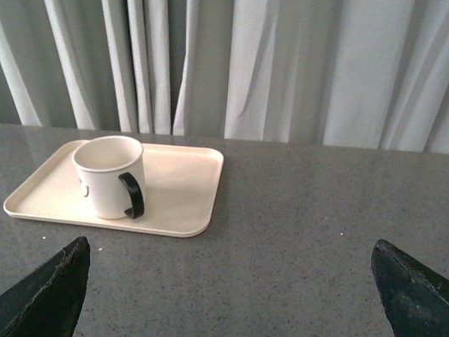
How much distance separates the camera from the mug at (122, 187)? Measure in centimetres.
Depth: 43.9 cm.
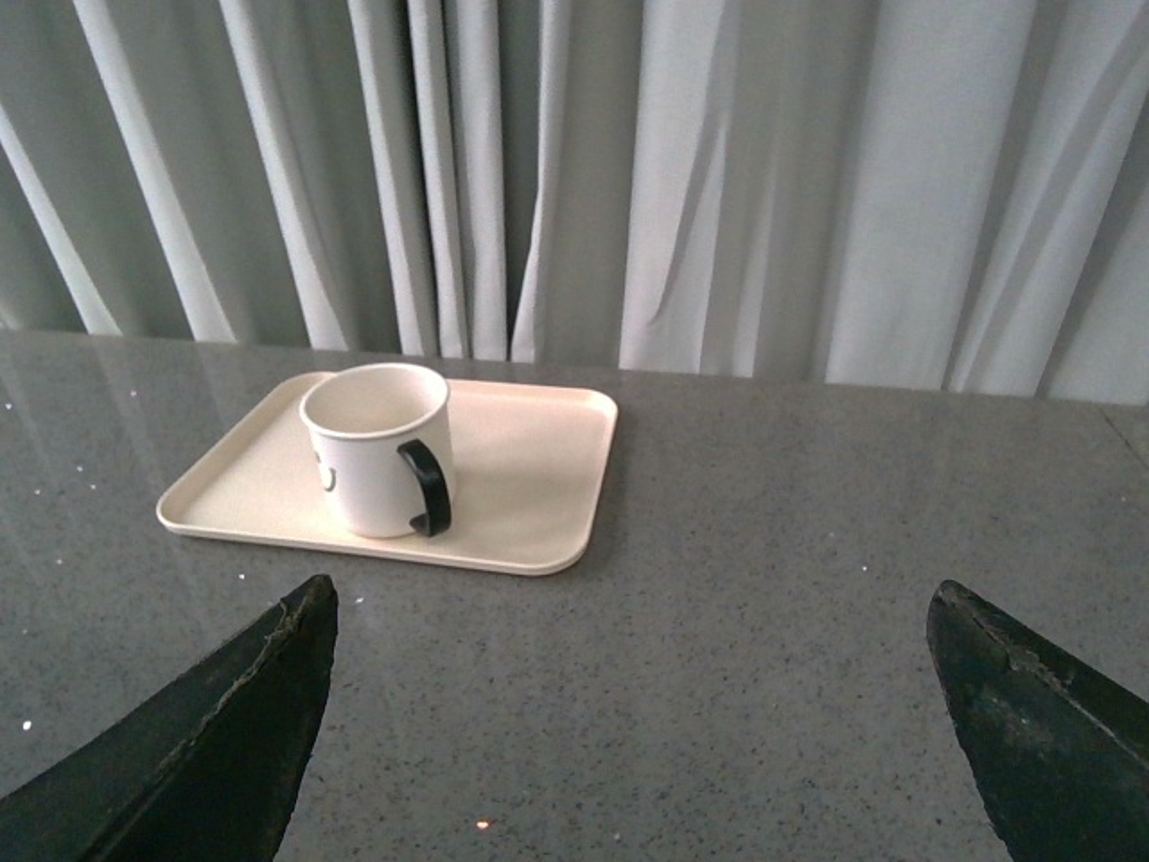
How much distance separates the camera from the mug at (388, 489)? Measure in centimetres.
Depth: 44.5 cm.
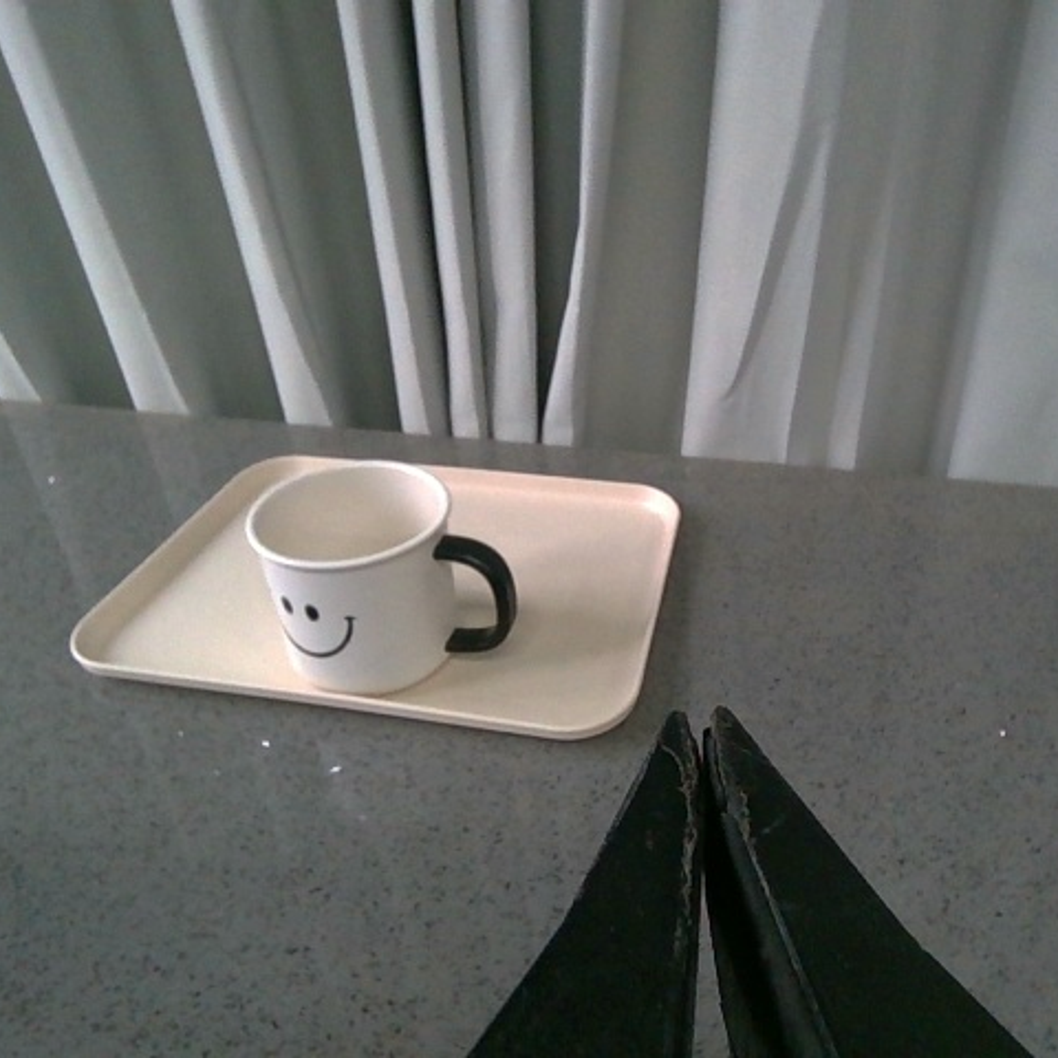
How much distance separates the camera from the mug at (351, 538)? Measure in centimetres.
Depth: 47.5 cm.
